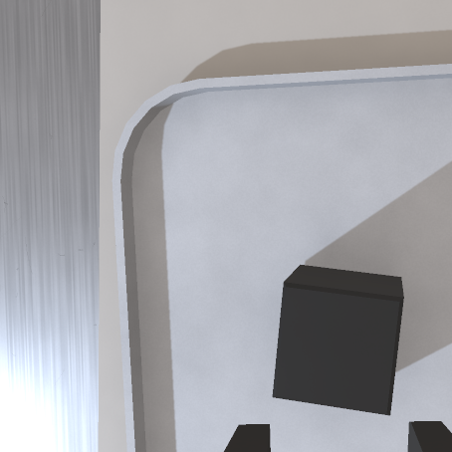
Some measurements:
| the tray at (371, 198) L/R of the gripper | right |
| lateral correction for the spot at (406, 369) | right |
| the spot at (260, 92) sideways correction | 2.5 cm left |
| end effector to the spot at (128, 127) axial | 14.1 cm |
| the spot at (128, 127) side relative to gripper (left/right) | left |
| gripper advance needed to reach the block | 7.8 cm |
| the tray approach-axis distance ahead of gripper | 13.0 cm |
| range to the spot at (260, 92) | 26.2 cm |
